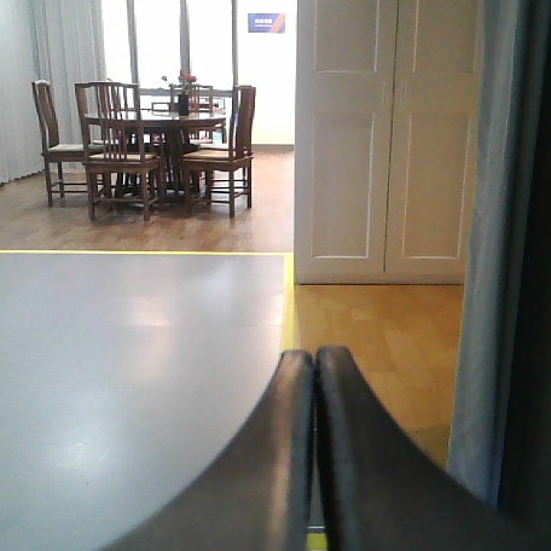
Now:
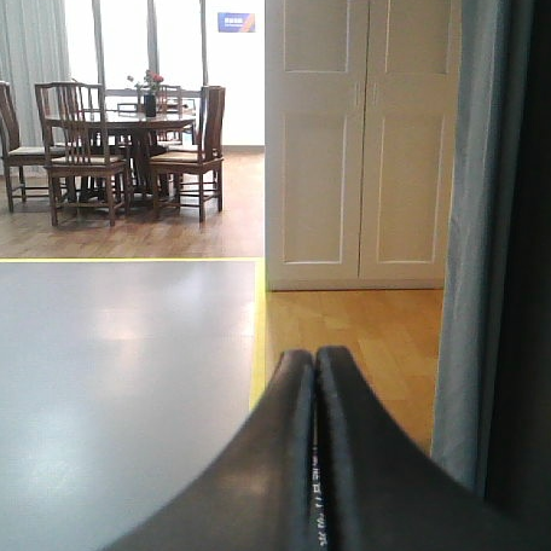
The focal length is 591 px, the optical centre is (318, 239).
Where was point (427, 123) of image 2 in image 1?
[453, 122]
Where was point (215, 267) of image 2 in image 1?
[245, 261]
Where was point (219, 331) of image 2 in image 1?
[249, 321]
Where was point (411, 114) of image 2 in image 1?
[438, 113]
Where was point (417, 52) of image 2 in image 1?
[444, 52]
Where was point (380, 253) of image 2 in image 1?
[405, 248]
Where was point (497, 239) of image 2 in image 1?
[515, 231]
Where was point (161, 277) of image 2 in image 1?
[193, 269]
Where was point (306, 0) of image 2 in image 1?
[336, 2]
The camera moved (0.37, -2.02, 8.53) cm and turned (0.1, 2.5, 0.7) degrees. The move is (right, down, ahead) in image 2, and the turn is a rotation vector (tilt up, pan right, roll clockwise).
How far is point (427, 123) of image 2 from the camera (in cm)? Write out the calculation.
Same point in image 1: (453, 122)
Lens distortion: small
Corrected for the turn = (453, 122) rotated by (-0.1, -2.5, -0.7) degrees = (425, 123)
Disparity in x = 425 - 427 = -2 px, too small to triangulate
Depth by eye ≈ 272.7 cm
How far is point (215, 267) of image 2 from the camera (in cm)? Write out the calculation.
Same point in image 1: (245, 261)
Lens distortion: small
Corrected for the turn = (245, 261) rotated by (-0.1, -2.5, -0.7) degrees = (219, 263)
Disparity in x = 219 - 215 = 4 px, too small to triangulate
Depth by eye ≈ 327.2 cm
